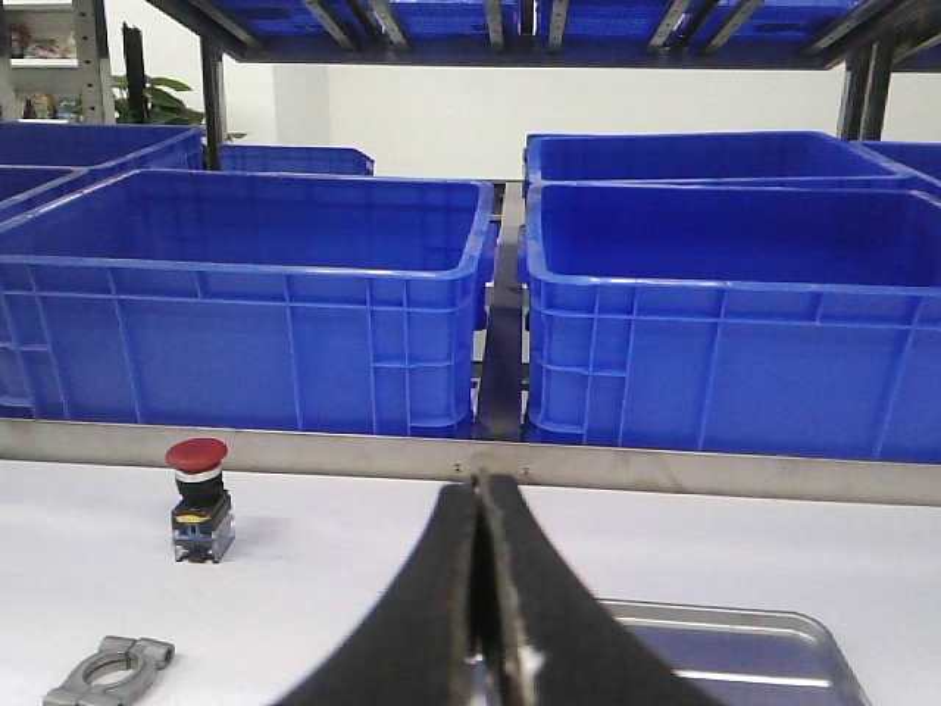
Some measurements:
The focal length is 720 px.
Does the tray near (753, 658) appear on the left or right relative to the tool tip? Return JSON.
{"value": "right"}
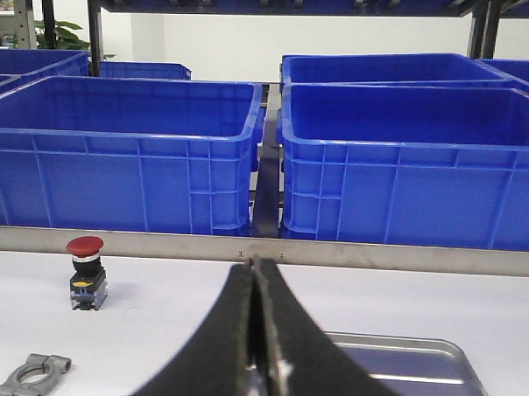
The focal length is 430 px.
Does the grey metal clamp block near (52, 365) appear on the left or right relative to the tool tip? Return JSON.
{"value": "left"}
